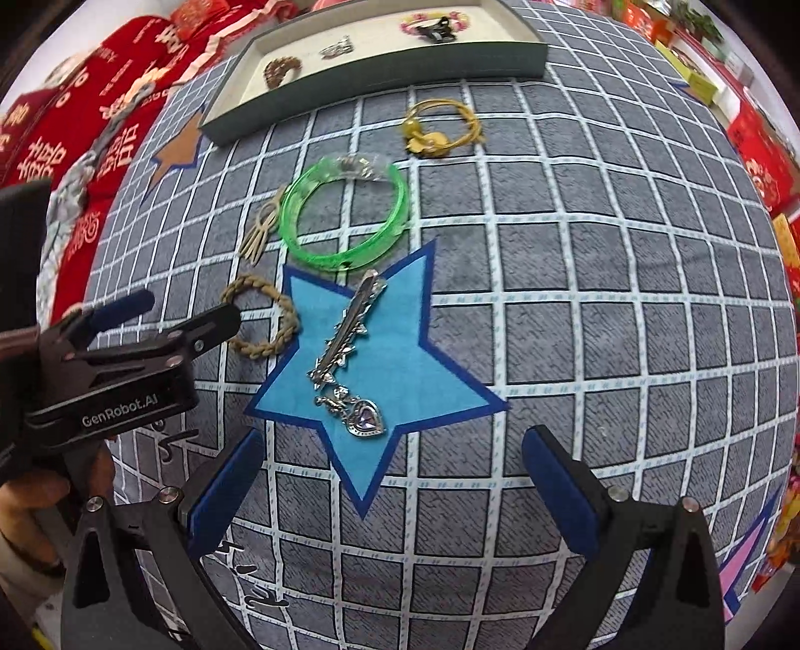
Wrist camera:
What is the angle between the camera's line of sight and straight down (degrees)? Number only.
17

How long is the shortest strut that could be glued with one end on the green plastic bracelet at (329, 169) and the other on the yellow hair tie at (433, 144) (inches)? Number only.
0.7

